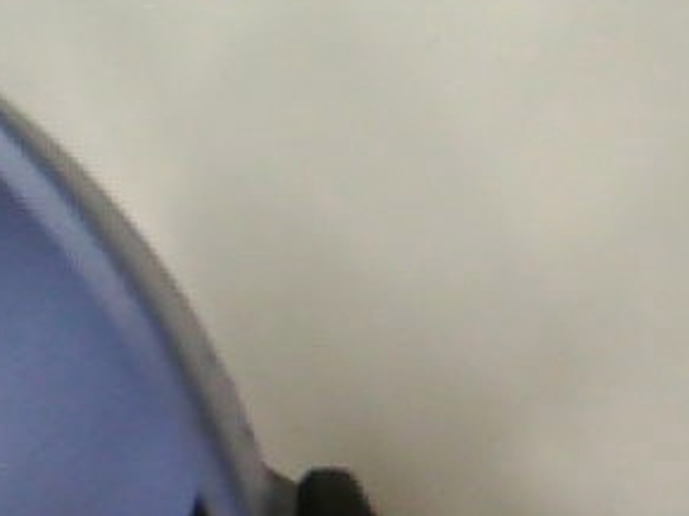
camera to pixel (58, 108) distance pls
446 millimeters.

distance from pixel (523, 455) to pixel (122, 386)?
292 millimeters.

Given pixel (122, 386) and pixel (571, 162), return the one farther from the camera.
Pixel (571, 162).

